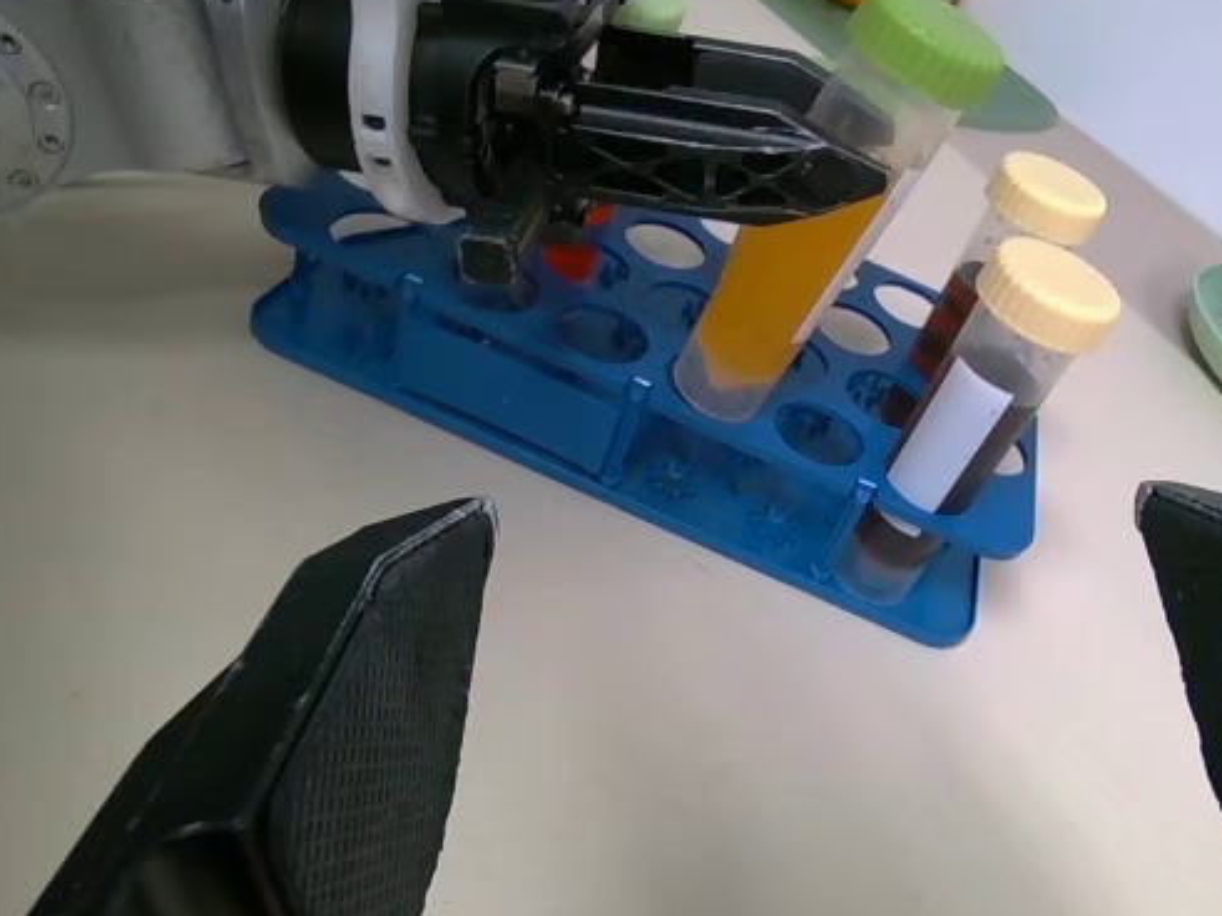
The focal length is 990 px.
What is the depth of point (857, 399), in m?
0.315
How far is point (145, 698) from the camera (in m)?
0.211
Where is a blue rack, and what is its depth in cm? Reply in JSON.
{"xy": [551, 377], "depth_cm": 28.0}
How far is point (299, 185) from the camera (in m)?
0.248
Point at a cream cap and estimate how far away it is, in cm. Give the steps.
Position in the image: (1036, 287)
Endpoints: (993, 259), (1103, 332)
Apparent size = sqrt((1103 - 993)**2 + (332 - 259)**2) = 132 px
True size ~ 3.1 cm
Distance = focal length * true size / apparent size = 990 * 3.1 / 132 = 23.2 cm
